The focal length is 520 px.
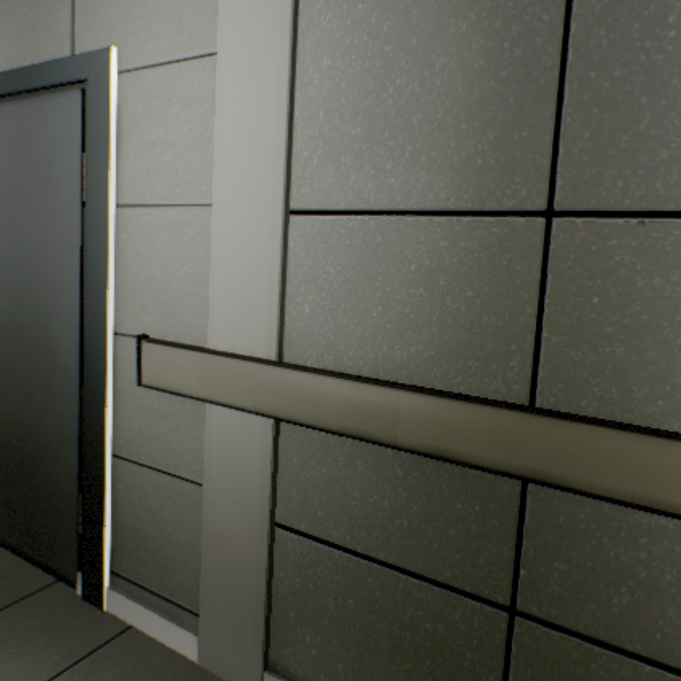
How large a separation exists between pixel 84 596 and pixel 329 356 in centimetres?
161

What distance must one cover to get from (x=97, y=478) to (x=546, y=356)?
181 cm

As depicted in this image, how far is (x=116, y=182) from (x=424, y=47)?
1.27 meters

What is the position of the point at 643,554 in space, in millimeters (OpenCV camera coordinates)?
(687, 481, 1156)

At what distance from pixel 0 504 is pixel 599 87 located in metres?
2.97

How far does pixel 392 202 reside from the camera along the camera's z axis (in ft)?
4.57

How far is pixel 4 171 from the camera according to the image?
7.65 feet

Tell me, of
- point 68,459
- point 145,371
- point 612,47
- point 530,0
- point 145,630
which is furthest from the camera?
point 68,459

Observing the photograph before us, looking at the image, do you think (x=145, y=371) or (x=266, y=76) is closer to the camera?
(x=266, y=76)

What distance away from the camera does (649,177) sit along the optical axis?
1066 millimetres

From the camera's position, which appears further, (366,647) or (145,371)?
(145,371)

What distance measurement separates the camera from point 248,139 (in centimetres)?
159

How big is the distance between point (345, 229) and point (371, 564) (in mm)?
982

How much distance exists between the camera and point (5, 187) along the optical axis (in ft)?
7.66

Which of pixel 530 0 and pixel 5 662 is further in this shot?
pixel 5 662

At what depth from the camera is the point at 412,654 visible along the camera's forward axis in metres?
1.50

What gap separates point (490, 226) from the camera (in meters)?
1.26

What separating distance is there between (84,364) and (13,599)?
1028 millimetres

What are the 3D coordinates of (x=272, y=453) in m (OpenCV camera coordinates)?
(-0.21, 0.35, 1.67)

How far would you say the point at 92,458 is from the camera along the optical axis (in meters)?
2.15

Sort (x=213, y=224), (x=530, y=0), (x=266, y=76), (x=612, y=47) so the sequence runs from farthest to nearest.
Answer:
(x=213, y=224) → (x=266, y=76) → (x=530, y=0) → (x=612, y=47)

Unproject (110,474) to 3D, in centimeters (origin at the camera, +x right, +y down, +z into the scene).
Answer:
(-91, 52, 213)

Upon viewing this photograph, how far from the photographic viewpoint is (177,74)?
1756 mm
